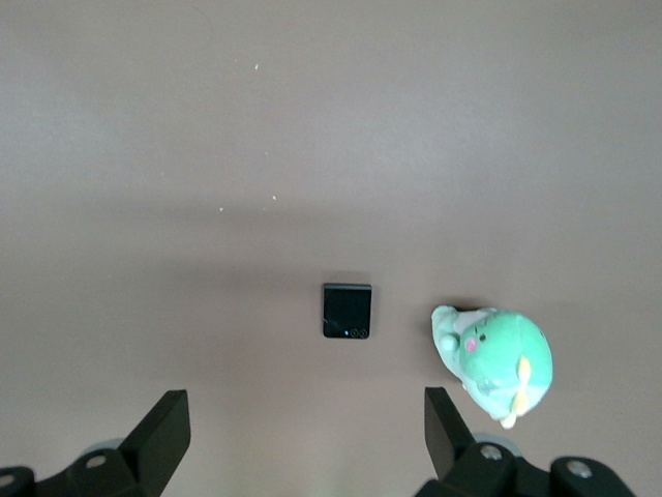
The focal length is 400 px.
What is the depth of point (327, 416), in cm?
64.7
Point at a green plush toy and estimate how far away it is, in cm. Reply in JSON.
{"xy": [494, 349], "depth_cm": 44.5}
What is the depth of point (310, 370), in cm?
63.2
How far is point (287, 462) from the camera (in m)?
0.667
